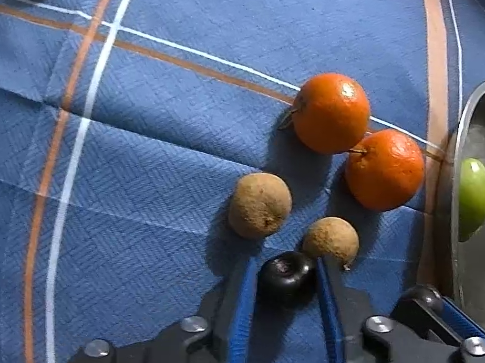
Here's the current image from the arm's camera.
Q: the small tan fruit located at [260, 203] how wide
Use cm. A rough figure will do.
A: 2 centimetres.
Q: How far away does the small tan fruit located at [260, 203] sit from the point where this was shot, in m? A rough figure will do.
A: 0.12 metres.
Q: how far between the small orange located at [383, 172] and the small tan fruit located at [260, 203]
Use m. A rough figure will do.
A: 0.06 metres.
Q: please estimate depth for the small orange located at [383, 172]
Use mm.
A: 137 millimetres.
